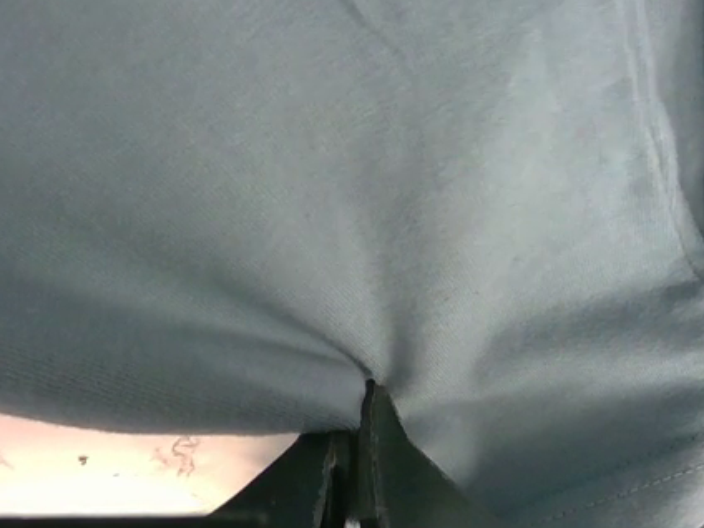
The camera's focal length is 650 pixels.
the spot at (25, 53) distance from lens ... 8.4 cm
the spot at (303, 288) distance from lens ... 12.0 cm
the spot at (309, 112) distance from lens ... 10.1 cm
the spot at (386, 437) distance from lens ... 10.7 cm
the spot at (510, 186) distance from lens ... 11.9 cm
